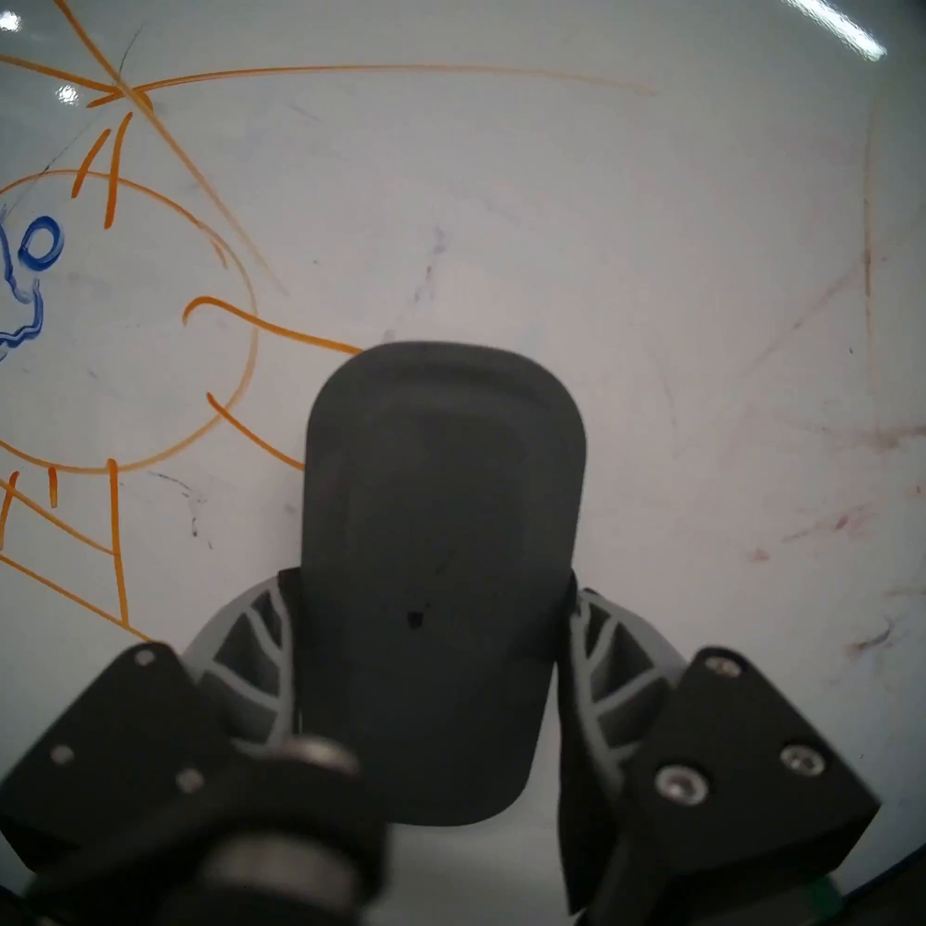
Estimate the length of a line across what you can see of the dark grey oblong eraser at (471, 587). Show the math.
Physical size ≈ 6.0 cm
Opposite edges: (301, 569), (567, 598)
Apparent size = √((567 − 301)² + (598 − 569)²) = 268 px
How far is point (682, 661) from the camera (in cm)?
7.7
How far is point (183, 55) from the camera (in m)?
0.102
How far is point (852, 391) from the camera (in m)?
0.104
